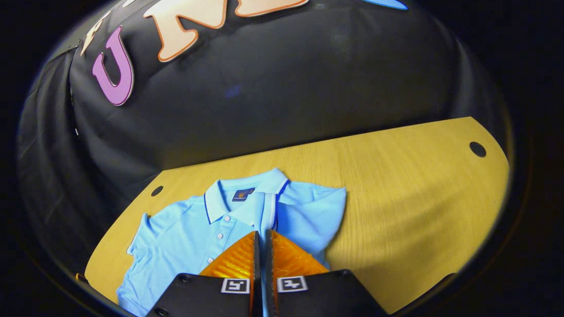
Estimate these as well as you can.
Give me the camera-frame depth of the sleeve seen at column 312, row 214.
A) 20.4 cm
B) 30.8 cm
A)
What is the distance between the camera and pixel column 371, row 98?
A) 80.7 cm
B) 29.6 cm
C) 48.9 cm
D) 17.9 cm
B)
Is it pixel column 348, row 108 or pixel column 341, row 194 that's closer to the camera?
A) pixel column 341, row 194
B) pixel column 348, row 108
A)
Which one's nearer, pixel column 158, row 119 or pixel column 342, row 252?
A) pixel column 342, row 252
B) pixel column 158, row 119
A)
